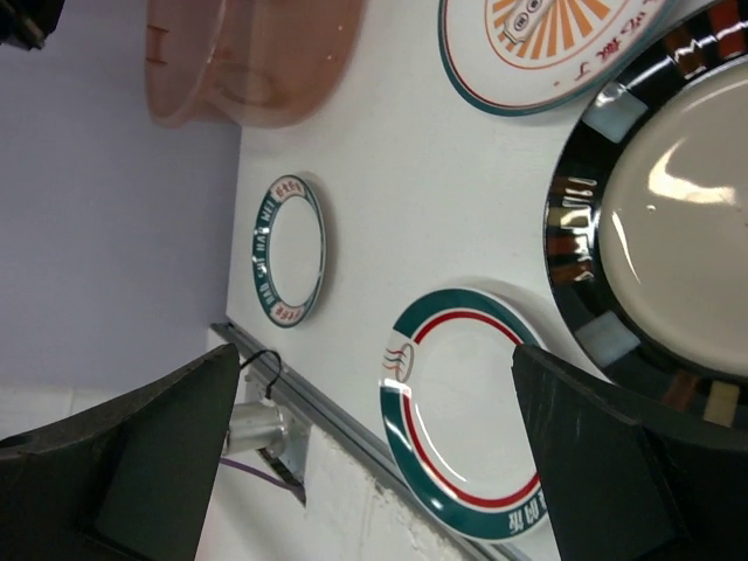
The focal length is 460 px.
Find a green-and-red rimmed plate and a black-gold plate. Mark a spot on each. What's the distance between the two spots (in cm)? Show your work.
Green-and-red rimmed plate: pixel (448, 397), depth ≈ 40.1 cm
Black-gold plate: pixel (707, 41), depth ≈ 23.6 cm
Offset across the image ≈ 25.1 cm
Depth offset = 40.1 - 23.6 = 16.5 cm
Distance = √(offset across the image² + depth offset²) = √(25.1² + 16.5²) = 30.0 cm
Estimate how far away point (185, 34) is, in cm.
64.4
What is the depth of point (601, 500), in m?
0.091
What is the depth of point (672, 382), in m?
0.245
